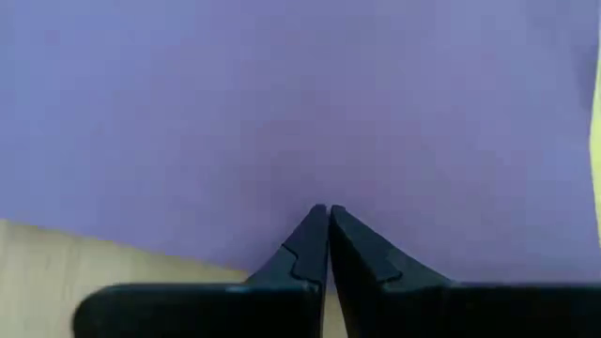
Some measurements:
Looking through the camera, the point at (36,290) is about 3.6 in away.
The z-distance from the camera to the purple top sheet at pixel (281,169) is 4.0 in.
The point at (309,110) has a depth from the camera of 4.1 in.
